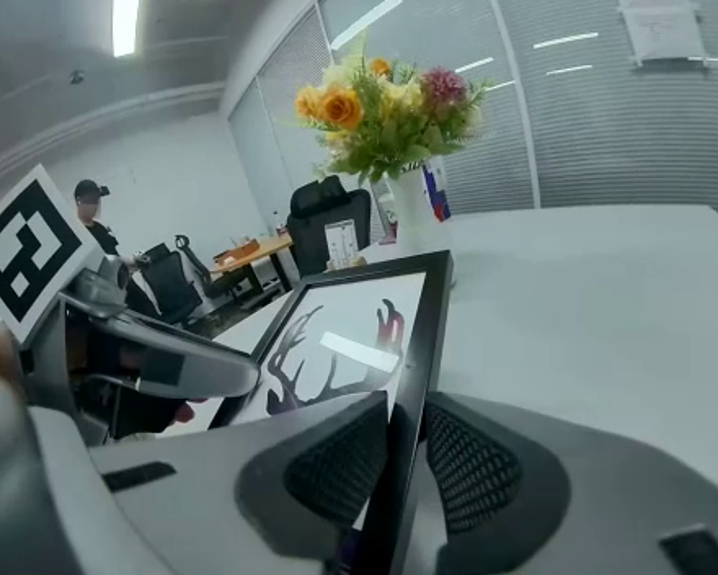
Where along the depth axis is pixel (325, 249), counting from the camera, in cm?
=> 135.2 centimetres
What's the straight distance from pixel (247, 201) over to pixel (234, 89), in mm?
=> 1515 millimetres
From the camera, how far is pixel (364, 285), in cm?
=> 18.2 centimetres
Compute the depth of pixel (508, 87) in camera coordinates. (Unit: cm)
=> 77.7 centimetres
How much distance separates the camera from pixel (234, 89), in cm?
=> 249.2 centimetres
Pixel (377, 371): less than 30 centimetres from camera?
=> yes
